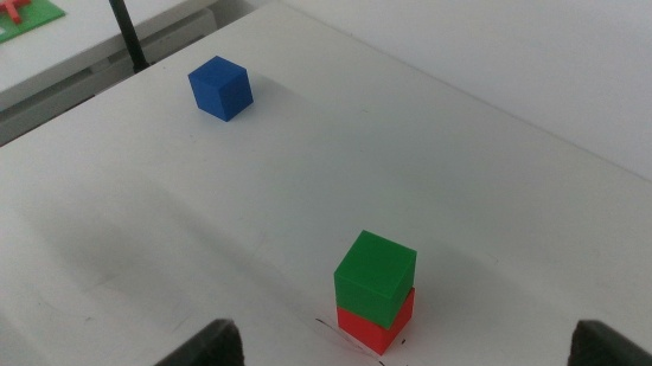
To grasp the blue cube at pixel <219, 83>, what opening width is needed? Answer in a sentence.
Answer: Edge to edge, the blue cube at pixel <219, 83> spans 78 mm.
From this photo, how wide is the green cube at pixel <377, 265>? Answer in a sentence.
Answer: The green cube at pixel <377, 265> has a width of 57 mm.
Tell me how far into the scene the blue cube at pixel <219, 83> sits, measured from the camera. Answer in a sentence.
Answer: The camera is separated from the blue cube at pixel <219, 83> by 640 mm.
